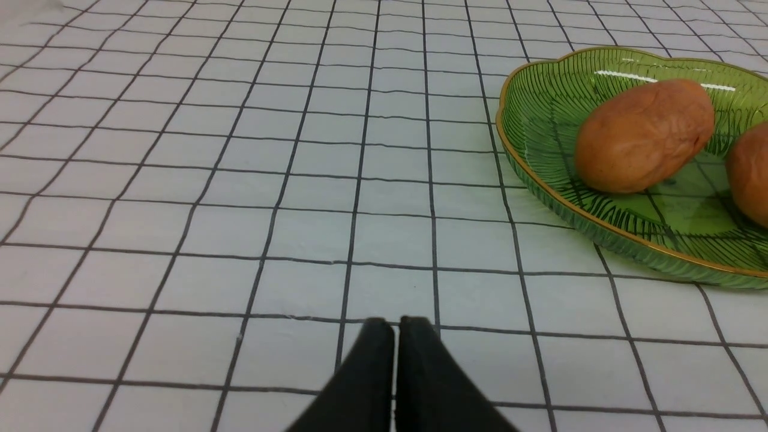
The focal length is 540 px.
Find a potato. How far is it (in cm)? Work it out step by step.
Location: (646, 131)
Endpoints: (575, 169), (711, 103)
Span in pixels = √((711 − 575)² + (169 − 103)²) = 151 px
Physical span ≈ 8.9 cm
Depth = focal length × physical span / span in pixels = 540 × 8.9 / 151 = 31.8 cm
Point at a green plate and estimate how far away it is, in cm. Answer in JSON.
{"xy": [675, 227], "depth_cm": 33.5}
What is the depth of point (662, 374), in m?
0.26
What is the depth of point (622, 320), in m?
0.28
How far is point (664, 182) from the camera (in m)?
0.37
